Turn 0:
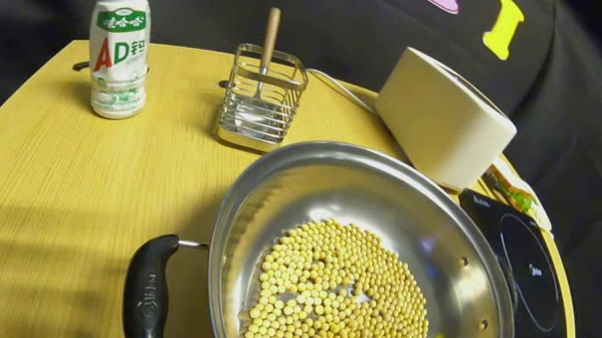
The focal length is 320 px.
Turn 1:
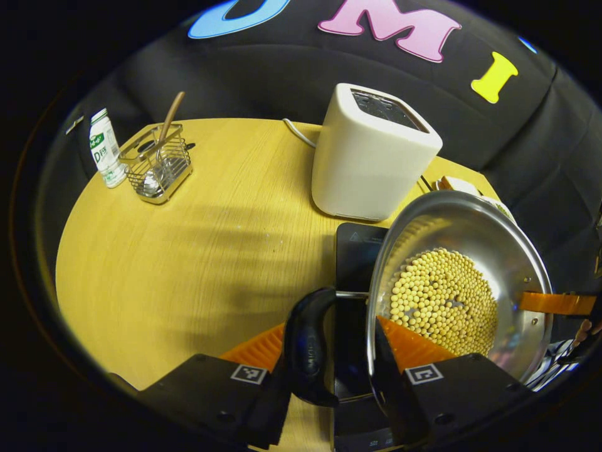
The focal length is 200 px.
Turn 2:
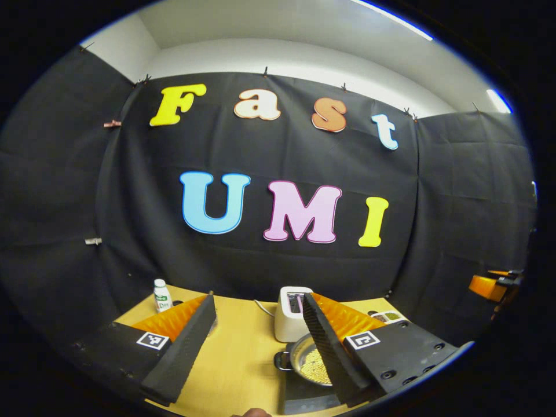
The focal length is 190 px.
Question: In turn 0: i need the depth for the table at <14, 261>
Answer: Looks like 14.2 cm.

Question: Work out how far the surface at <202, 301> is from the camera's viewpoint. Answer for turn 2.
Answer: 11.7 cm, roughly.

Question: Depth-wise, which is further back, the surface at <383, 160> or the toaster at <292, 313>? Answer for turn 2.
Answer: The surface at <383, 160>.

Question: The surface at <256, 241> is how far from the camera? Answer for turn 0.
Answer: It's 23.4 cm away.

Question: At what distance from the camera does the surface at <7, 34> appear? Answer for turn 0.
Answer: That's 38.3 cm.

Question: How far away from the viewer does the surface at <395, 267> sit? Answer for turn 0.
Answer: It's roughly 29.4 cm from the lens.

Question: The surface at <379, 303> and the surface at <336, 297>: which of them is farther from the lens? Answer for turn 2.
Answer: I think the surface at <336, 297>.

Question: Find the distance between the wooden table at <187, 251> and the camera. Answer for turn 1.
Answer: Approximately 23.4 cm.

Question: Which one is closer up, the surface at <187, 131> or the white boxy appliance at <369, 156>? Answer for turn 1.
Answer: the white boxy appliance at <369, 156>

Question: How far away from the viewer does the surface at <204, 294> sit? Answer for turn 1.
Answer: About 20.6 cm.

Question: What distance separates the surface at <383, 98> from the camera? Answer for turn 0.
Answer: 58.0 cm from the camera.

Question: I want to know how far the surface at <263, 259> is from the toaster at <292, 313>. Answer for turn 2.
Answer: roughly 38.7 cm

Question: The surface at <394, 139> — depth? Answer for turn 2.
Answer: The camera is 86.2 cm from the surface at <394, 139>.

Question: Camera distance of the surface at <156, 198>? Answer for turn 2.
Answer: Approximately 75.3 cm.

